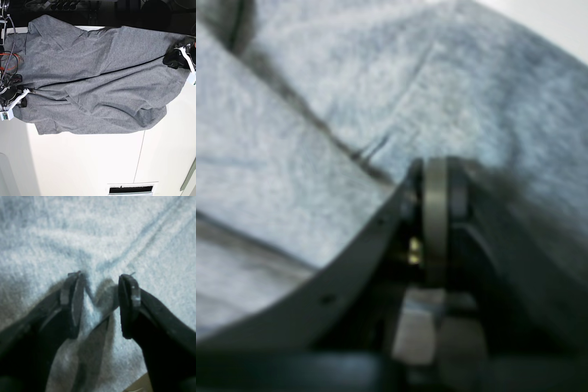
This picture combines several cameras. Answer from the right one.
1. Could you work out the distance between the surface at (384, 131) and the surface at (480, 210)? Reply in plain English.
They're about 63 millimetres apart.
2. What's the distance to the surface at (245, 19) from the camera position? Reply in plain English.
I'd estimate 153 millimetres.
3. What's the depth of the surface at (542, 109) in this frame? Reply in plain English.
Somewhere near 108 millimetres.
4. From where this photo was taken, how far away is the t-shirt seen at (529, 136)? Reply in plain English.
It's about 106 millimetres away.
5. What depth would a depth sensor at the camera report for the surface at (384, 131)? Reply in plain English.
Its depth is about 131 millimetres.
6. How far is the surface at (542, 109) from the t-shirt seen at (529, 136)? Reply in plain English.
Straight line: 13 millimetres.
